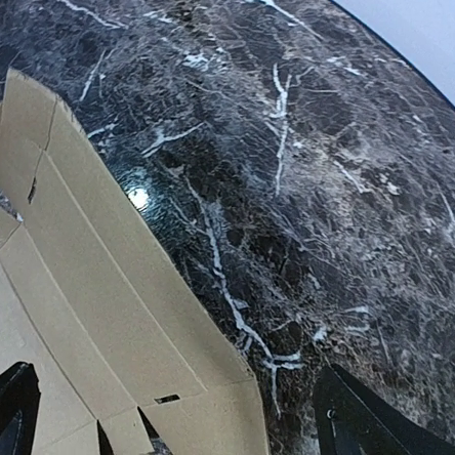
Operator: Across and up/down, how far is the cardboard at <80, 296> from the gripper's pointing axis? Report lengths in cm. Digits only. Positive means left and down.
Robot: (7.1, 7.5)
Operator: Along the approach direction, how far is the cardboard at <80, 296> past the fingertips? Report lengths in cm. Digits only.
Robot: 13.1
